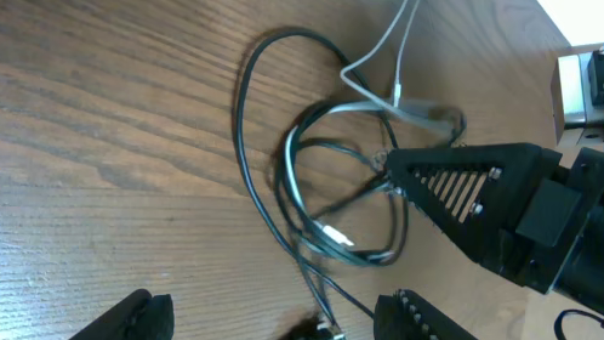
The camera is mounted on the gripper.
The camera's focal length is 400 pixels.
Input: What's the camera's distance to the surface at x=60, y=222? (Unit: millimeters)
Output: I'd estimate 199 mm.
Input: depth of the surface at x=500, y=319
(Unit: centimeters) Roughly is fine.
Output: About 72 cm.
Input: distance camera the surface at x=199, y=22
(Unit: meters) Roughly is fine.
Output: Maybe 0.24 m.
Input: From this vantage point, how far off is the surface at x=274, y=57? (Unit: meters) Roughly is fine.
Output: Its depth is about 0.29 m.
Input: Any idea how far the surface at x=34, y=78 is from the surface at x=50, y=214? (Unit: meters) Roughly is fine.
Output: I get 0.07 m.
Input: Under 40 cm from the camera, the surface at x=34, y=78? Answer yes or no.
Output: yes
